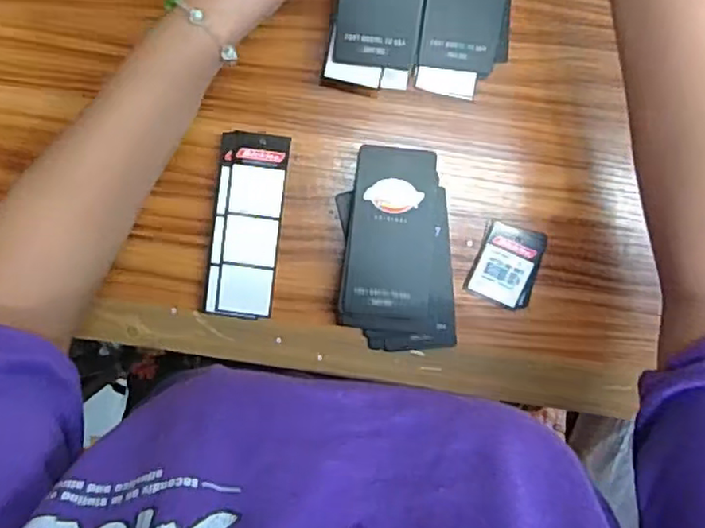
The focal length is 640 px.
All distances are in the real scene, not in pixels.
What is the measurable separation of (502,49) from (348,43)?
10.5 centimetres

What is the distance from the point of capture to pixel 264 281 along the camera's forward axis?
16.72 inches

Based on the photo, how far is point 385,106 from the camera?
0.43 metres

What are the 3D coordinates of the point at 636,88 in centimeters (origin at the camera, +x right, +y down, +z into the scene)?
(13.7, -8.4, 31.7)

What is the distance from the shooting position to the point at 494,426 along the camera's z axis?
305 millimetres

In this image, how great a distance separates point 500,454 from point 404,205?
0.18 m

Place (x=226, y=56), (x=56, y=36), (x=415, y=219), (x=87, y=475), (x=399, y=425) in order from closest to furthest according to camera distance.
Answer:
(x=87, y=475) < (x=399, y=425) < (x=226, y=56) < (x=415, y=219) < (x=56, y=36)

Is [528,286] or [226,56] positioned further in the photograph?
[528,286]

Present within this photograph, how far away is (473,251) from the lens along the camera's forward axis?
1.433 feet

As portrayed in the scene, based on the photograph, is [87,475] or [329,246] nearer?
[87,475]

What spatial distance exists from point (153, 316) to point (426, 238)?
19.4 centimetres

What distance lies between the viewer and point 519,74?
1.411 ft

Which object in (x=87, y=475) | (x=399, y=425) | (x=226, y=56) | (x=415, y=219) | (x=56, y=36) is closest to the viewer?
(x=87, y=475)

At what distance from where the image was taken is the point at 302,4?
1.350ft

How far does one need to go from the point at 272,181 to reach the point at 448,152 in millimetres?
120

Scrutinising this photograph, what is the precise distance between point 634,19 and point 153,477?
0.973 feet

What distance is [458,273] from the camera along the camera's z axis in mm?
437

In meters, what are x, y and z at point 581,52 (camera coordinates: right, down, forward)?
(0.149, -0.137, 0.427)

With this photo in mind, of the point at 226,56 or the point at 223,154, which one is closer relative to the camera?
the point at 226,56

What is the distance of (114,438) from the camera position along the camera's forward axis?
0.28 meters

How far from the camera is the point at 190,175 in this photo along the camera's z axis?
0.43 m

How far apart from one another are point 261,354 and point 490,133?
21.6 centimetres

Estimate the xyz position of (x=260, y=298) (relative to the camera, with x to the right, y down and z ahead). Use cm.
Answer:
(-6.2, 2.3, 42.5)
